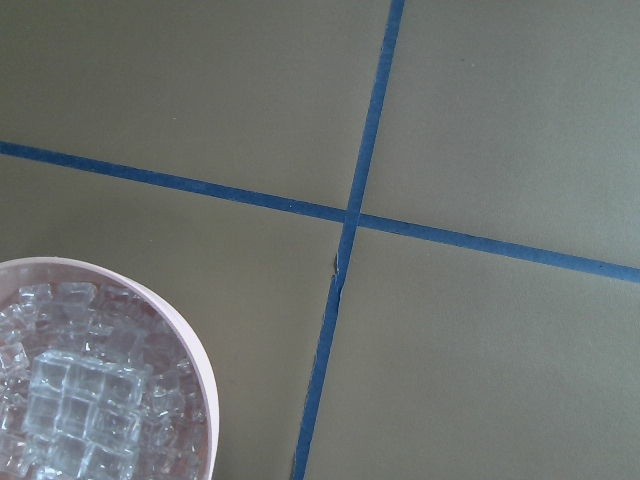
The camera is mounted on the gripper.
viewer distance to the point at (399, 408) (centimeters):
34.1
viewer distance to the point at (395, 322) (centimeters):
34.5
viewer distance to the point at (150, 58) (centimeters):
36.9
